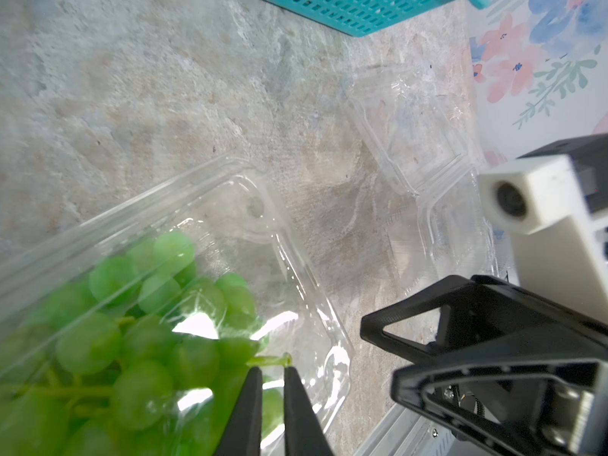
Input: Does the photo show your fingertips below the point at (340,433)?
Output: nope
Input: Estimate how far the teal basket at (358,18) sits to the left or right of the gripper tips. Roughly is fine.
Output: right by 3 inches
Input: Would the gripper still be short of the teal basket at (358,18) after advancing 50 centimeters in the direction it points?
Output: nope
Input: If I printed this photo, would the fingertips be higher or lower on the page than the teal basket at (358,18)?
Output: lower
